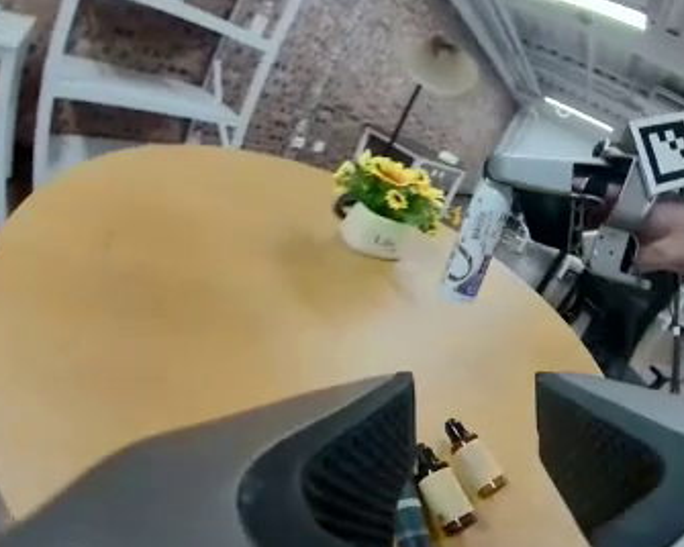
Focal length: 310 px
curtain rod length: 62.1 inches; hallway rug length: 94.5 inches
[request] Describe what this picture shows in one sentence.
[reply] A gripper's jaws reach over a rounded wooden table with small dropper bottles lying on it and a white pot of yellow flowers, while another gripper on the right holds a white container, with a brick wall behind.
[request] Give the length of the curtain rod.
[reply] 62.1 inches
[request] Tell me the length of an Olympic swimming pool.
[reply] An Olympic swimming pool is 50 metres long.
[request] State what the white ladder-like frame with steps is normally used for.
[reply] Climbing to reach higher places
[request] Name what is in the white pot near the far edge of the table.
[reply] Yellow sunflower-like flowers
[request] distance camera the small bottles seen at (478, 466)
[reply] 0.8 ft
